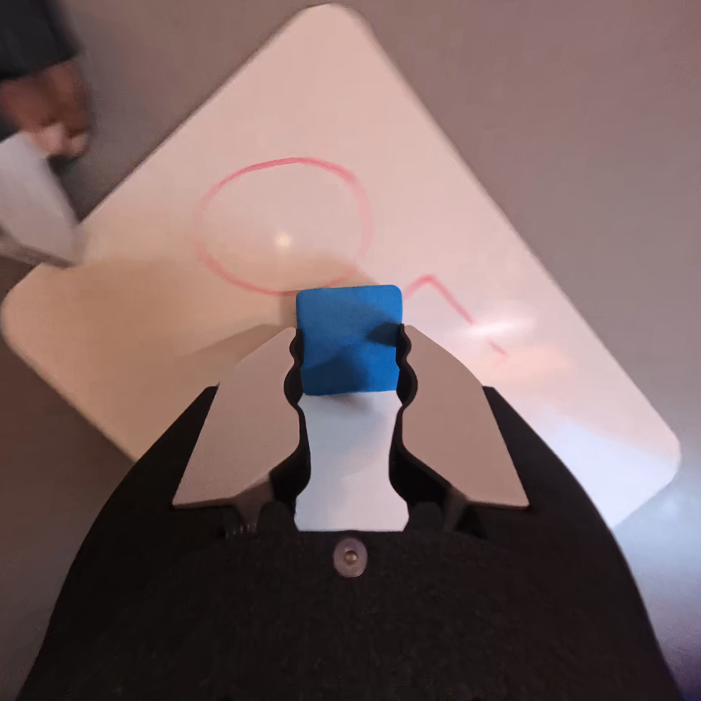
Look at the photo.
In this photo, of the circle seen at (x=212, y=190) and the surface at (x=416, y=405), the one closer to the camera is the surface at (x=416, y=405).
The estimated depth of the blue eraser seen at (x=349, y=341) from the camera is 5 in.
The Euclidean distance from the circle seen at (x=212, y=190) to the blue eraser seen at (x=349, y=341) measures 4 in.
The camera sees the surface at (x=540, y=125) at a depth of 6 in.
